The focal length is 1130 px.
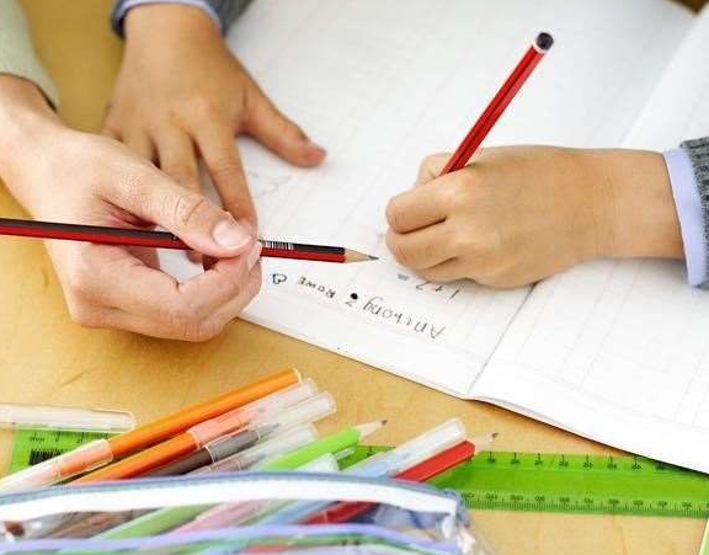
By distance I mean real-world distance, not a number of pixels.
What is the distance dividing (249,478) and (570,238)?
0.98ft

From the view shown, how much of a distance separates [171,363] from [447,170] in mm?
224

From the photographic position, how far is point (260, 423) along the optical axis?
672 mm

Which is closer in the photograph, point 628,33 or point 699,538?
point 699,538

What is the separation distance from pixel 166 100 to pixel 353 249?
0.19 m

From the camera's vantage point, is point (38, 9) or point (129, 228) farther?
point (38, 9)

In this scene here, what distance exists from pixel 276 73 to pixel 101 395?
338 mm

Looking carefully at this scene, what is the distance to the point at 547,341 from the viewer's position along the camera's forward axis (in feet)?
2.41

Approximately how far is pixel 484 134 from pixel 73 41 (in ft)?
1.34

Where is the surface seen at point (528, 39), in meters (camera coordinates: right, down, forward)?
(0.14, -0.20, 0.94)

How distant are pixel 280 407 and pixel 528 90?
36cm

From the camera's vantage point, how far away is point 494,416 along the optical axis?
708 mm

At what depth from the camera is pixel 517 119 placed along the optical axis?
874 mm

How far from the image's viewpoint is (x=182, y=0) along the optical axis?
92cm

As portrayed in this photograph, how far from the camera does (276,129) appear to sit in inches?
33.5

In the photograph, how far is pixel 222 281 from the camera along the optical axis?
68 cm

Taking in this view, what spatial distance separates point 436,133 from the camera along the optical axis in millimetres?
873

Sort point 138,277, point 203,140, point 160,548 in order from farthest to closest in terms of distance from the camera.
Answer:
1. point 203,140
2. point 138,277
3. point 160,548

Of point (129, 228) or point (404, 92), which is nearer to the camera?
point (129, 228)

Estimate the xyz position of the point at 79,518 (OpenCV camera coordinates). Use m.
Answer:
(-0.14, 0.13, 0.59)

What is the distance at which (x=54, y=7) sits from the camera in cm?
97

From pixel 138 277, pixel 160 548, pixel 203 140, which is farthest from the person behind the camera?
pixel 203 140

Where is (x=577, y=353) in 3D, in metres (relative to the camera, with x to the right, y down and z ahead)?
(0.14, 0.05, 0.73)
